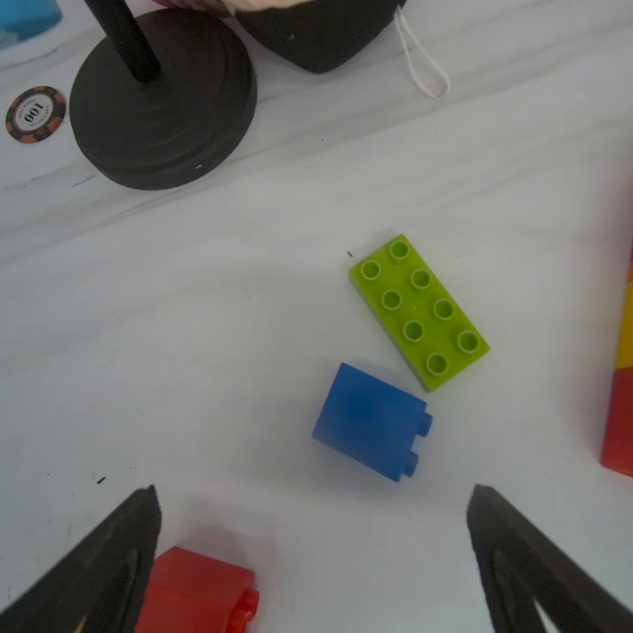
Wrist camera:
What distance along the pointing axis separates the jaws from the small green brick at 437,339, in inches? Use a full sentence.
Only counting the approach direction, the small green brick at 437,339 is forward of the fingertip plane by 2.8 inches.
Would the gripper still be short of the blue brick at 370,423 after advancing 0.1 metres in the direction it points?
Nope
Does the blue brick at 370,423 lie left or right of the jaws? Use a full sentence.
With respect to the fingers, the blue brick at 370,423 is located on the right.
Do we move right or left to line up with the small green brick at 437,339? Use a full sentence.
Compared with the jaws, the small green brick at 437,339 is off to the right.
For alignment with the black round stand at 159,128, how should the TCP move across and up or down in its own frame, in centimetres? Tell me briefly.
Move 8.5 centimetres to the left and 8.3 centimetres up.
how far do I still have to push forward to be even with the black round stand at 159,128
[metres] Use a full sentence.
The forward offset of the black round stand at 159,128 from the gripper's fingertips along the gripper's axis is 0.153 metres.
